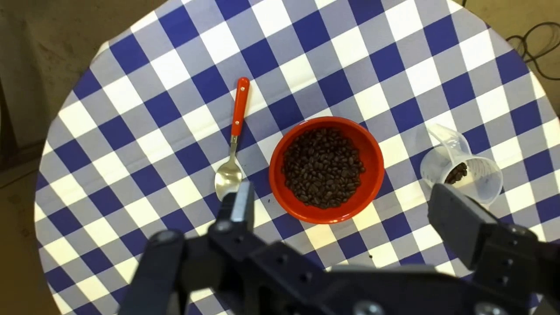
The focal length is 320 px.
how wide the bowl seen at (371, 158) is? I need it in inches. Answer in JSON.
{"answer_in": 6.6}
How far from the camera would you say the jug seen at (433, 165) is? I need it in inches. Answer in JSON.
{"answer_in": 19.2}
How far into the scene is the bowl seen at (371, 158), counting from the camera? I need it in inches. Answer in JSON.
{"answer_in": 19.0}
